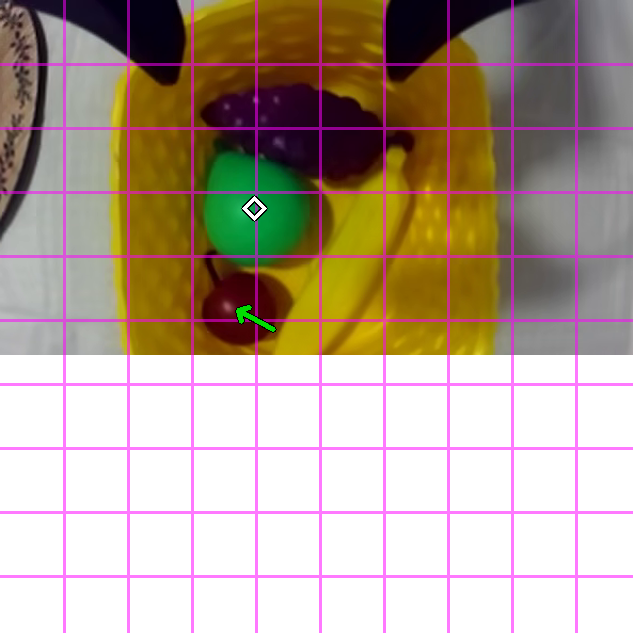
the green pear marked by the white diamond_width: 2.5 in
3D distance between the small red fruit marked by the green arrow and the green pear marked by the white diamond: 2.6 in
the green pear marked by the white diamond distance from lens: 9.4 in
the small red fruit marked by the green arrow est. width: 1.8 in
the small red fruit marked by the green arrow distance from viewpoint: 9.8 in
